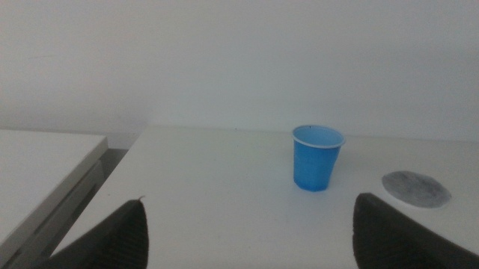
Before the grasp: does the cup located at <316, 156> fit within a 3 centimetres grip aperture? No.
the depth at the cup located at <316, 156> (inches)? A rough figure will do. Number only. 17
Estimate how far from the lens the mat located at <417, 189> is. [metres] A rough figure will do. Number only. 0.48
